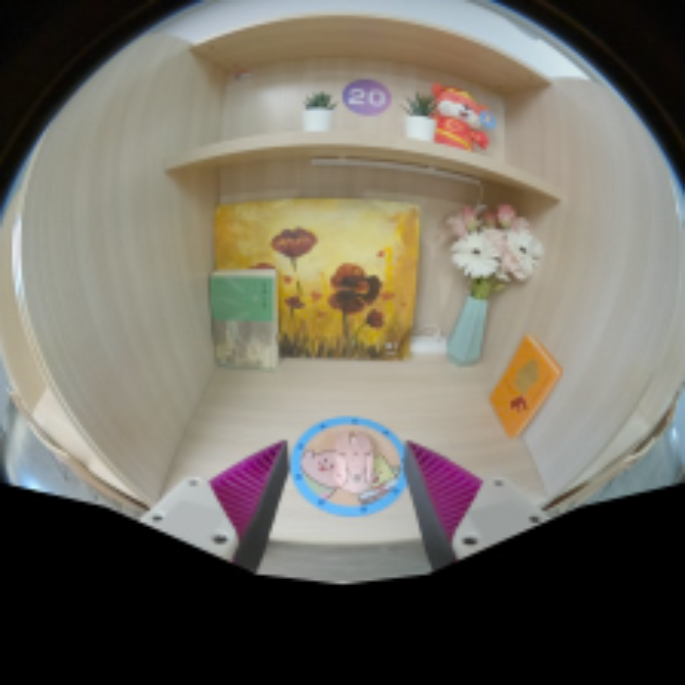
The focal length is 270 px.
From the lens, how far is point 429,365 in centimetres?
69.6

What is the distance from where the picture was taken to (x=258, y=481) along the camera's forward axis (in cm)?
10.6

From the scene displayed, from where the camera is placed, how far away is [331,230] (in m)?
0.57

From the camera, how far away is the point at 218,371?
0.64 metres

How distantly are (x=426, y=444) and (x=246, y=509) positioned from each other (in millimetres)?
469

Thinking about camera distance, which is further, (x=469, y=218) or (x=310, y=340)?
(x=310, y=340)

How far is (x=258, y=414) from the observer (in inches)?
21.19

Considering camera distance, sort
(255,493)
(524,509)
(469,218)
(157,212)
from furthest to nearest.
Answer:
(469,218), (157,212), (255,493), (524,509)

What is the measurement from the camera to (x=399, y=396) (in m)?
0.60

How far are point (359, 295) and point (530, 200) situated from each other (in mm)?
482

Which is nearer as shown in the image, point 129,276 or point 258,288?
point 129,276

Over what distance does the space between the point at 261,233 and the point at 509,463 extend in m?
0.75

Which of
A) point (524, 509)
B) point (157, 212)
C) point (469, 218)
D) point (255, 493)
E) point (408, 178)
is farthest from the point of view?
point (408, 178)

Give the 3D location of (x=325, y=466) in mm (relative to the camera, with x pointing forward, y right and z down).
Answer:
(443, -31, 223)

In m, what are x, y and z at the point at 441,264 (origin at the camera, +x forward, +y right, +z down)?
(0.662, 0.264, -0.206)

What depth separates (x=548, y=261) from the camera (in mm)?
404

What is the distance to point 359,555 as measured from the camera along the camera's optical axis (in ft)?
2.81

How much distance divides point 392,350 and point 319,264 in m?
0.28

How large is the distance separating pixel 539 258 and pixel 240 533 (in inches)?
24.83

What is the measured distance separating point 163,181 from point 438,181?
0.60 metres

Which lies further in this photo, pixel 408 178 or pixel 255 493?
pixel 408 178

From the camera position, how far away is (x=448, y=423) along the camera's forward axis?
0.53 metres

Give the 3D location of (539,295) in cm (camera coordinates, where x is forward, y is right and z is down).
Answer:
(44.7, 41.8, -9.9)
